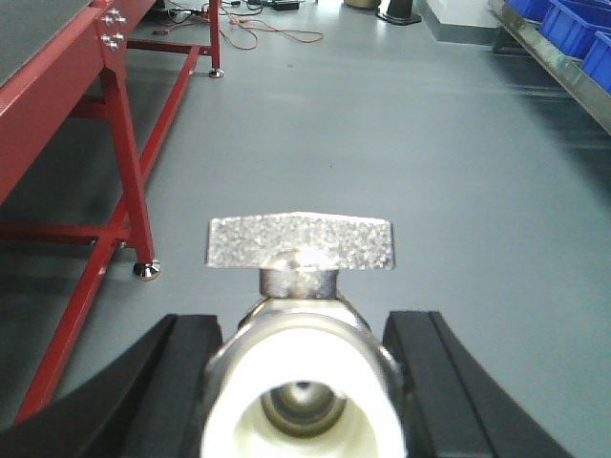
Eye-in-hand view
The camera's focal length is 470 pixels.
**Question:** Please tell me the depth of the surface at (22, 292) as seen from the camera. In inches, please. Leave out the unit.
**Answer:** 55.0

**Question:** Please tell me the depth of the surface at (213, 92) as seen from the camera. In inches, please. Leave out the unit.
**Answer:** 91.6

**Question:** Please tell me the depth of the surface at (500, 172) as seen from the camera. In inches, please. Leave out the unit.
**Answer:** 84.4

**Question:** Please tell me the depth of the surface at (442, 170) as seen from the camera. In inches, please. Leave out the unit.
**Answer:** 82.4

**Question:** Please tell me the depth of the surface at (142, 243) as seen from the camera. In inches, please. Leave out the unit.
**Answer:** 54.6

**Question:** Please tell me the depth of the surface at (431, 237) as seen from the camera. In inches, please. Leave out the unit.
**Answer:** 69.3

